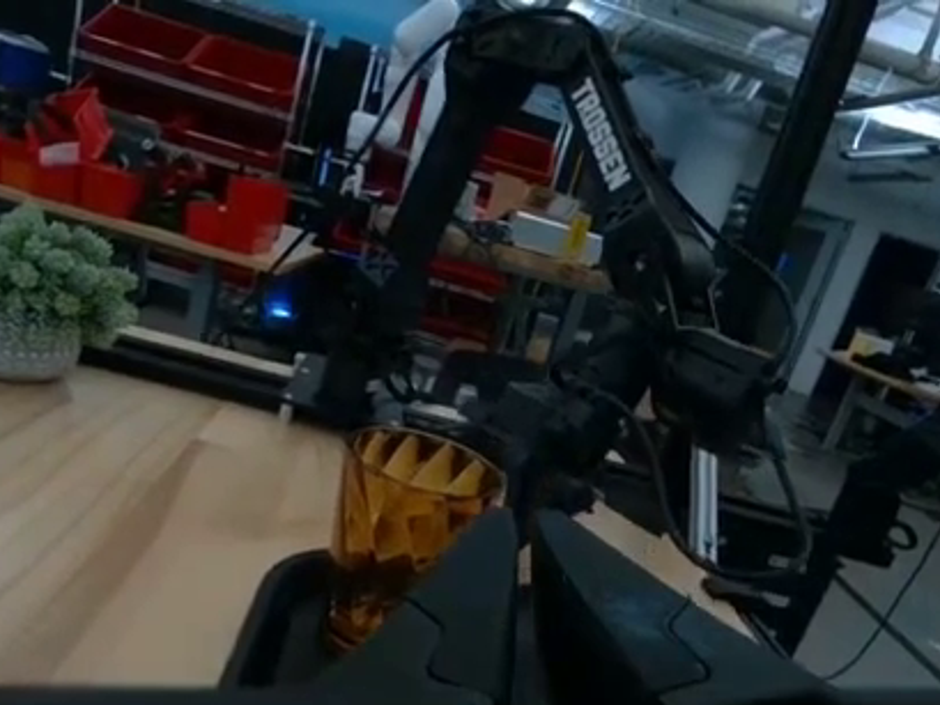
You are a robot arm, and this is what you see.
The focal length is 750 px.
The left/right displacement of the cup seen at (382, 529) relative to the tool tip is 2.1 inches left.
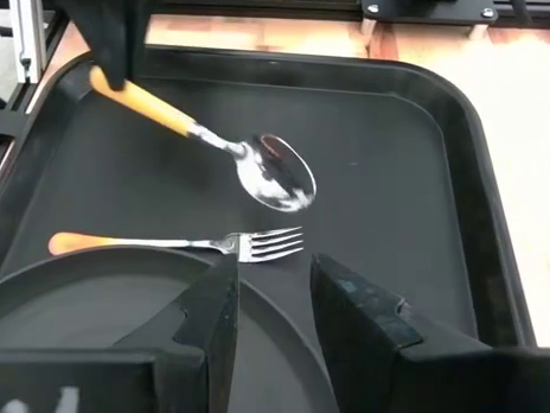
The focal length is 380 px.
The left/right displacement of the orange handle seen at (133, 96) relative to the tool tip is 3.4 inches left.
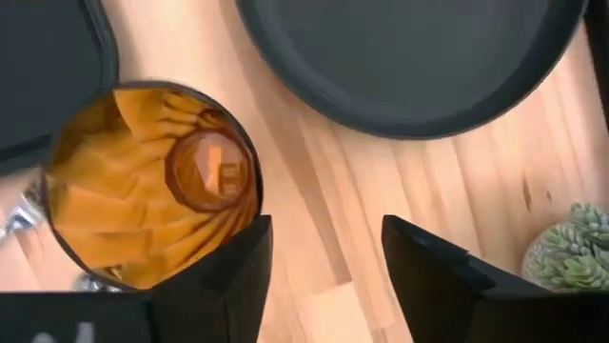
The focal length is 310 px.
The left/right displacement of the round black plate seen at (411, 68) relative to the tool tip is 3.0 inches right.
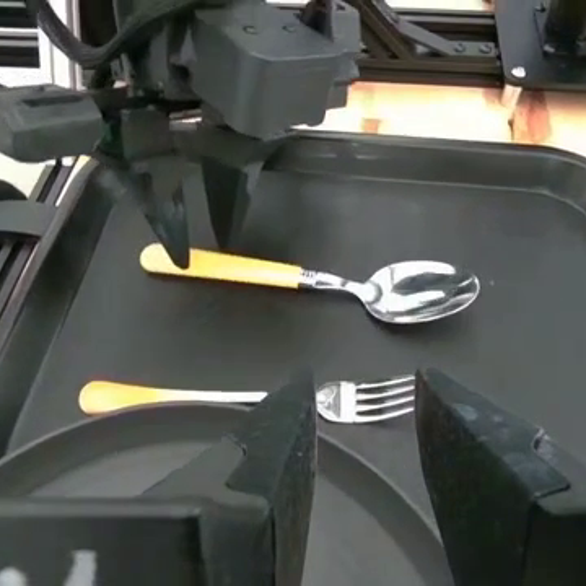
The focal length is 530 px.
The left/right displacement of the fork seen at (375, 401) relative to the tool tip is 0.6 inches right.
